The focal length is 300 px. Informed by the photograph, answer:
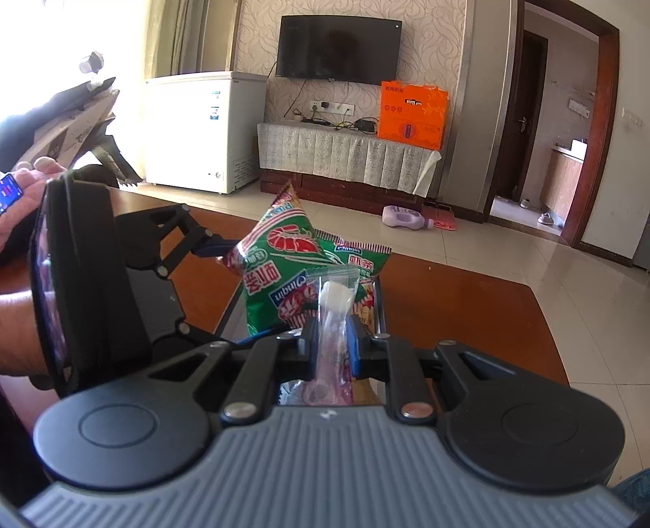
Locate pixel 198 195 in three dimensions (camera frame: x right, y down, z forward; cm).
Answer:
(-96.4, -38.0, 201.1)

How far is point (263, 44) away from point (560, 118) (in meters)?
3.289

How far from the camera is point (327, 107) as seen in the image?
85.48 inches

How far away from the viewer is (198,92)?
1.697 meters

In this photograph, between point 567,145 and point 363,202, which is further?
point 567,145

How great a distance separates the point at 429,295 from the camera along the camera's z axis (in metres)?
0.445

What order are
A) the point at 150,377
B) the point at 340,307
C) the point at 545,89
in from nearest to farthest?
the point at 150,377 → the point at 340,307 → the point at 545,89

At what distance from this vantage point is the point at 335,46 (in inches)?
73.62

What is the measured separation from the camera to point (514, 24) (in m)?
1.427

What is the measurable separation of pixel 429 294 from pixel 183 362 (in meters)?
0.425

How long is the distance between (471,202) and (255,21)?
2344mm

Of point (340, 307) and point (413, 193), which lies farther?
point (413, 193)

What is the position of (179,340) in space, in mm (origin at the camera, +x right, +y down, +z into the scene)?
(-92, 56, 161)

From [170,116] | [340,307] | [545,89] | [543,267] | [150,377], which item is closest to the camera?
[150,377]

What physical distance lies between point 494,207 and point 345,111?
1678 mm

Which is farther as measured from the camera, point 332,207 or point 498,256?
point 332,207

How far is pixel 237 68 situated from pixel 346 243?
251.2 centimetres

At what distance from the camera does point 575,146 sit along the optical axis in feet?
7.321

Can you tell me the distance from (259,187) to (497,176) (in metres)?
1.858

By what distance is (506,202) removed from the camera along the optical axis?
2.860 meters

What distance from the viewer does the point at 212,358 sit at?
0.074 meters

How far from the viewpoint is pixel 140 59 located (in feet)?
5.396

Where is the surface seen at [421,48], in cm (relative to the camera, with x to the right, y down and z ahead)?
(66.2, -146.4, 178.5)
